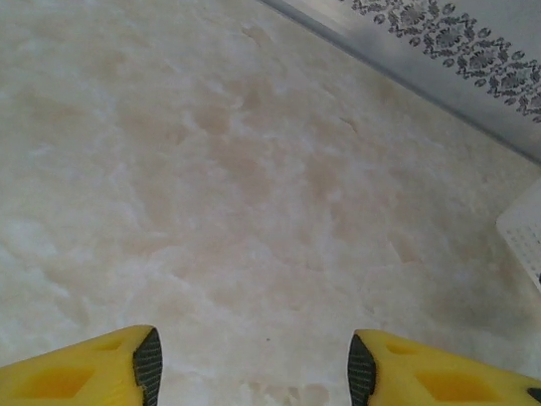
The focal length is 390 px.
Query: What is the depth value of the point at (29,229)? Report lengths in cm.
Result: 28.7
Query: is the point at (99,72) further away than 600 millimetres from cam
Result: No.
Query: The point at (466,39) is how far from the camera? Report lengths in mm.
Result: 518
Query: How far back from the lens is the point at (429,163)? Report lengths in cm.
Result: 51.9
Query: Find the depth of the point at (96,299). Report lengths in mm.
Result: 291
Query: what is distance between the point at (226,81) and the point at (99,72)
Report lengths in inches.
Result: 5.1
